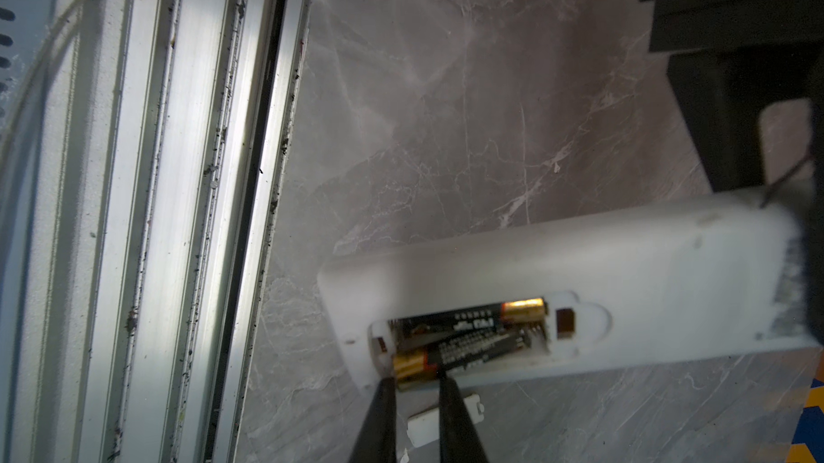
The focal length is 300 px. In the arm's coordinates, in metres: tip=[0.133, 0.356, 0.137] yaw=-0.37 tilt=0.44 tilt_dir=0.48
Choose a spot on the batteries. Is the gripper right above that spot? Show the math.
Batteries: pixel (468, 321)
Where the gripper would land: (419, 393)
Offset right in the image: about 0.013 m
Offset up in the image: about 0.023 m
Image right, in the arm's axes = (cos(yaw), sin(yaw)) = (cos(-0.37), sin(-0.37)) = (0.932, -0.362)
Image up, in the arm's axes = (-sin(yaw), cos(yaw)) = (0.362, 0.932)
Move = offset right * image right + offset up * image up = 0.013 * (0.932, -0.362) + 0.023 * (0.362, 0.932) = (0.020, 0.017) m
Target = tip + move = (0.133, 0.356) + (0.020, 0.017) = (0.153, 0.373) m
Distance to move = sqrt(0.020^2 + 0.017^2) = 0.026 m
Lined up (within 0.02 m)? 0.026 >= 0.02, so no
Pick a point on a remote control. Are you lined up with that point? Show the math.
Remote control: pixel (610, 263)
Where the gripper would land: (419, 393)
Offset right in the image: about 0.045 m
Offset up in the image: about 0.041 m
Image right, in the arm's axes = (cos(yaw), sin(yaw)) = (cos(-0.37), sin(-0.37)) = (0.932, -0.362)
Image up, in the arm's axes = (-sin(yaw), cos(yaw)) = (0.362, 0.932)
Move = offset right * image right + offset up * image up = 0.045 * (0.932, -0.362) + 0.041 * (0.362, 0.932) = (0.057, 0.022) m
Target = tip + move = (0.133, 0.356) + (0.057, 0.022) = (0.190, 0.378) m
Distance to move = sqrt(0.057^2 + 0.022^2) = 0.061 m
Lined up (within 0.02 m)? 0.061 >= 0.02, so no
